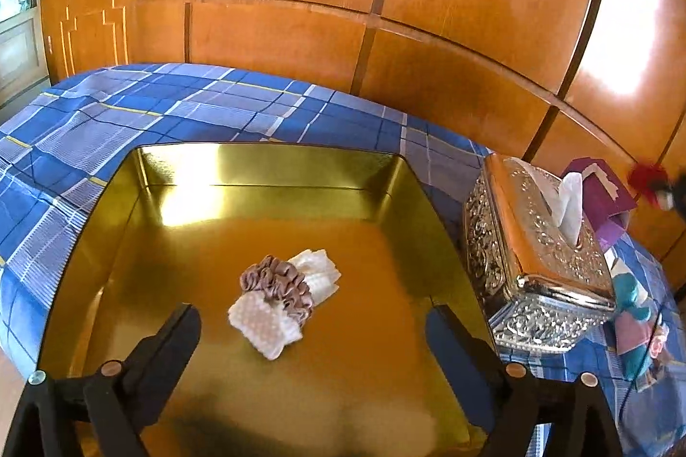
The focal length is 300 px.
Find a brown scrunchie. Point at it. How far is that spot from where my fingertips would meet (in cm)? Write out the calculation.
Where the fingertips would meet: at (311, 298), depth ≈ 13.1 cm
Brown scrunchie: at (273, 276), depth ≈ 18.2 cm
Ahead = object depth − fingertip depth = 18.2 − 13.1 = 5.1 cm
Right of the fingertips ≈ -2.4 cm
Down from the fingertips ≈ -0.1 cm
Distance = √(ahead² + right² + down²) = √(5.1² + (-2.4)² + (-0.1)²) = 5.6 cm
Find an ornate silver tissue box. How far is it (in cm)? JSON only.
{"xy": [544, 291], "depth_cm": 14.1}
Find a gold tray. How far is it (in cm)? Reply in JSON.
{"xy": [356, 417], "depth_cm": 16.2}
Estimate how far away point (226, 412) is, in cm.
15.4
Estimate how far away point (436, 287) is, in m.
0.223
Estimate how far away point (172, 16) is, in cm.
48.9
